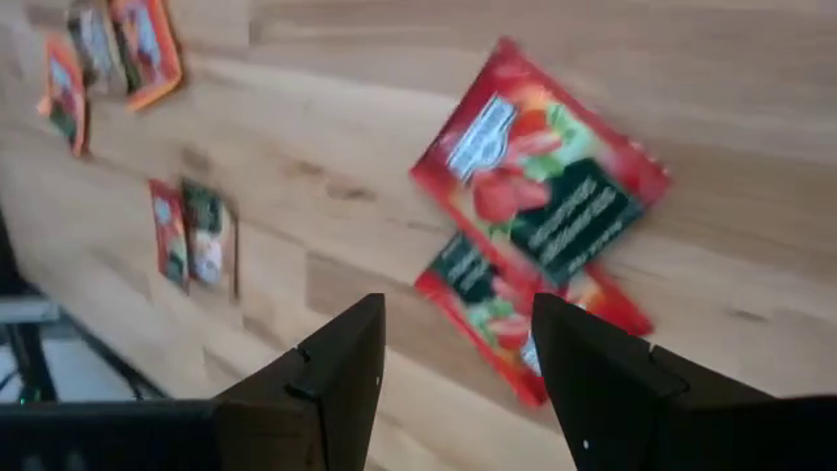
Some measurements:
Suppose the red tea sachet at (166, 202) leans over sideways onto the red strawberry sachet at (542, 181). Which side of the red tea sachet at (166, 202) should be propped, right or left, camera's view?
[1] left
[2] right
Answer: 2
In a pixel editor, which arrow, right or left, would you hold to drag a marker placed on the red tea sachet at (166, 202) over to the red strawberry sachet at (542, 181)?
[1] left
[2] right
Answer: 2
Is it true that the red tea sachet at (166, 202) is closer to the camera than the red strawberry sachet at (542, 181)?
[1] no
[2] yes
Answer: 1
